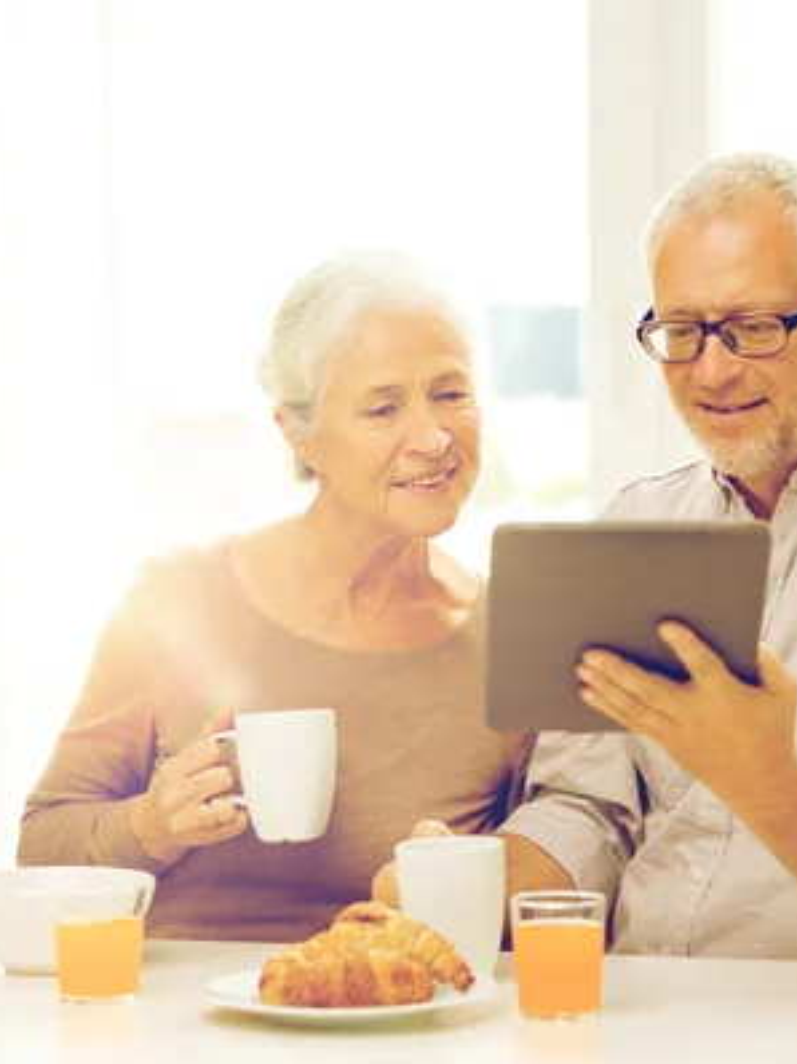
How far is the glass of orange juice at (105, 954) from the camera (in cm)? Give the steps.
Edge pixels: (137, 891), (137, 993)
True span ≈ 8.4 cm
Apparent span = 993 − 891 = 102 px
Focal length ≈ 2170 px
Depth = focal length × true span / apparent span = 2170 × 8.4 / 102 = 178.7 cm
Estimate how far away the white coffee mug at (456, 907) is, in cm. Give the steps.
Edge pixels: (476, 835), (476, 980)
True span ≈ 12.2 cm
Apparent span = 980 − 835 = 145 px
Depth = focal length × true span / apparent span = 2170 × 12.2 / 145 = 182.6 cm
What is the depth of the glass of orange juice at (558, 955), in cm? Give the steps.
Edge pixels: (558, 890), (558, 1019)
True span ≈ 10.0 cm
Apparent span = 1019 − 890 = 129 px
Depth = focal length × true span / apparent span = 2170 × 10.0 / 129 = 168.2 cm
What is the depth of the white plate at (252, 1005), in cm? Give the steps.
Edge pixels: (202, 993), (488, 1001)
True span ≈ 22.2 cm
Apparent span = √((488 − 202)² + (1001 − 993)²) = 286 px
Depth = focal length × true span / apparent span = 2170 × 22.2 / 286 = 168.4 cm
